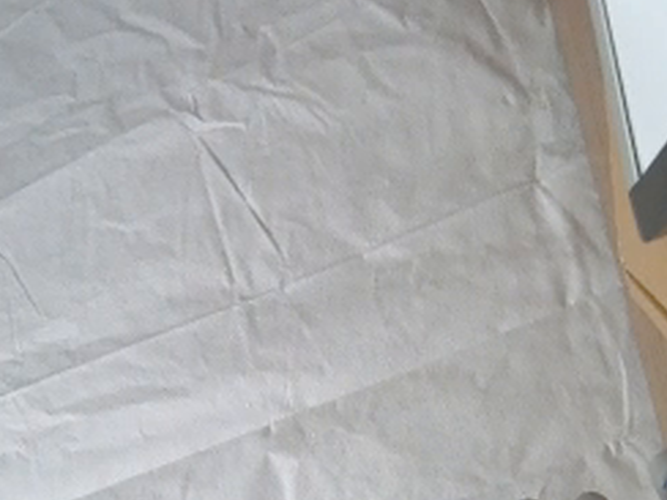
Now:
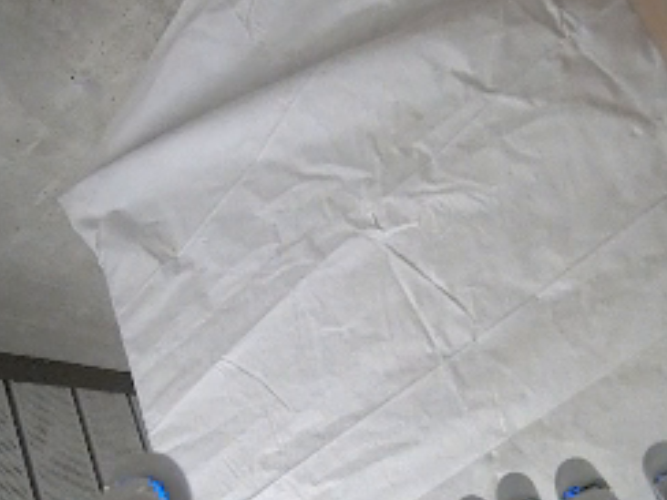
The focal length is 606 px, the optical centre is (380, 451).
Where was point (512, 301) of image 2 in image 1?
[333, 254]
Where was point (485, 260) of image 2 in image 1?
[313, 196]
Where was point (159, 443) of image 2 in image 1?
out of view
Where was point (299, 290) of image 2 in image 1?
[83, 164]
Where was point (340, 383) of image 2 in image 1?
[109, 295]
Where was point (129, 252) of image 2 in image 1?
out of view
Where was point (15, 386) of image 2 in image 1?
out of view
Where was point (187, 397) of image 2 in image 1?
out of view
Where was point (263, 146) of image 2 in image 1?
out of view
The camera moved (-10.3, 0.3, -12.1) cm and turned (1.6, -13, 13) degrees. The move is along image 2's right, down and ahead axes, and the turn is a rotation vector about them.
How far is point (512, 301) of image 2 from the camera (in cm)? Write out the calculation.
Match in image 1: (333, 254)
Lens distortion: small, but non-square pixels can throw off triangulation
Depth by eye ≈ 69.7 cm
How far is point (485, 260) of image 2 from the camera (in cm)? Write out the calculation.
Match in image 1: (313, 196)
Lens distortion: small, but non-square pixels can throw off triangulation
Depth by eye ≈ 71.2 cm
